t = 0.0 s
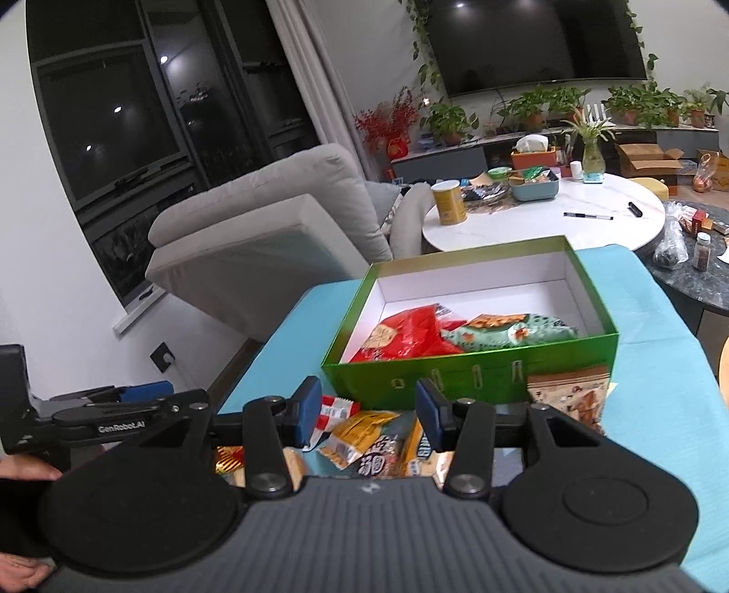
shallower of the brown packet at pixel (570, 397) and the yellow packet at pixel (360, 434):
The brown packet
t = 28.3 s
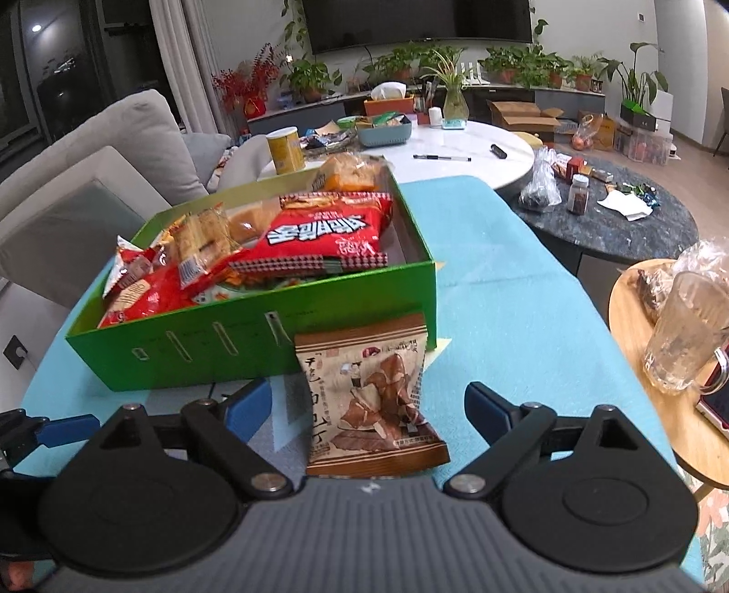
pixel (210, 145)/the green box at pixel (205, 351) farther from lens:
Pixel (210, 145)
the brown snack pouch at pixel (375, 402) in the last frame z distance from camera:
17.3cm
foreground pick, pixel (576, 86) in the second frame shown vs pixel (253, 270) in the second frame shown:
Pixel (253, 270) in the second frame shown
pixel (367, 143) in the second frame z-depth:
87.5cm
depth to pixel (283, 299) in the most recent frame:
17.8cm
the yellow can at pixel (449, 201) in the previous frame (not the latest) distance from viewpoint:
91.1cm
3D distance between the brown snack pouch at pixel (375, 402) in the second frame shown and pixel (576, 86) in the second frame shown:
278.2cm
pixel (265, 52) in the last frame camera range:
175.8cm
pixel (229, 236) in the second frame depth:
21.3cm
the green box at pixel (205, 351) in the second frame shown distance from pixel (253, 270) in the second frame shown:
6.1cm
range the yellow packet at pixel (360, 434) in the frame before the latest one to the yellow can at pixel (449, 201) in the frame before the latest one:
78.6cm
